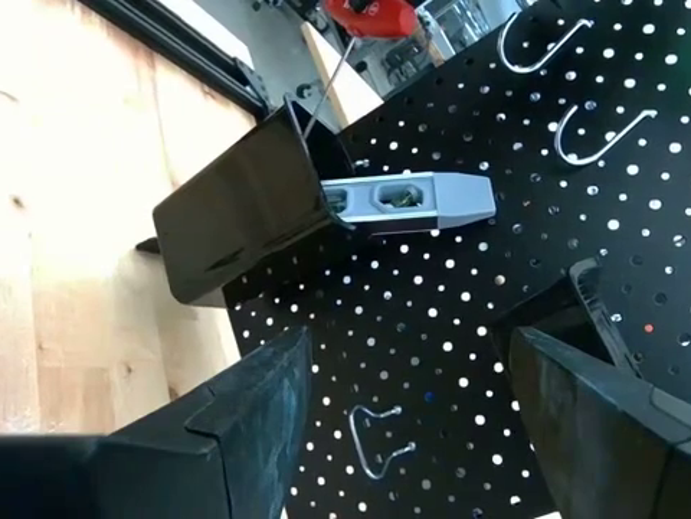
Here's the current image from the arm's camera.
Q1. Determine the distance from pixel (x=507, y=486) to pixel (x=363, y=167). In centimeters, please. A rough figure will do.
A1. 24 cm

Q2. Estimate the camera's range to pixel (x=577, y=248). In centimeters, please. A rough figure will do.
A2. 28 cm

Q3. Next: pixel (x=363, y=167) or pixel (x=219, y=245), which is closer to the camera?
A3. Pixel (x=219, y=245)

